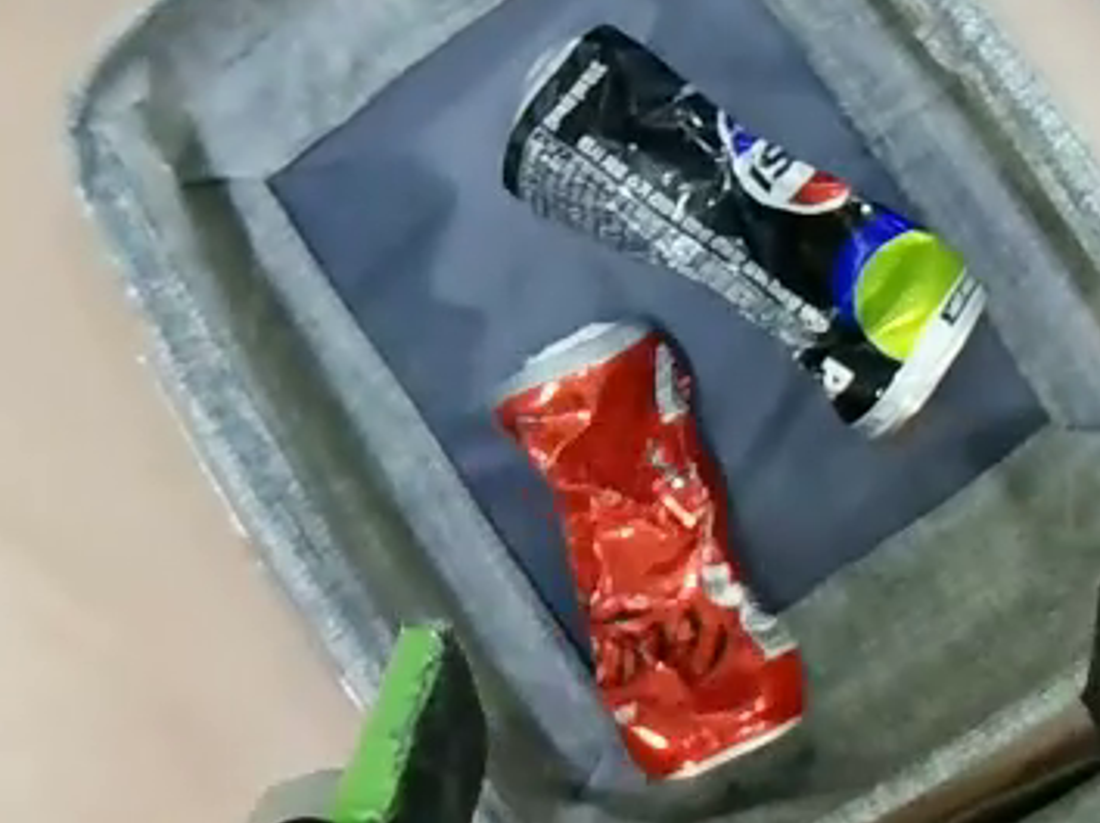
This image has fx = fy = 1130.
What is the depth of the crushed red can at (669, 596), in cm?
30.6
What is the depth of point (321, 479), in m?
0.312
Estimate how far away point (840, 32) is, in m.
0.322
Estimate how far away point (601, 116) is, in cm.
29.9
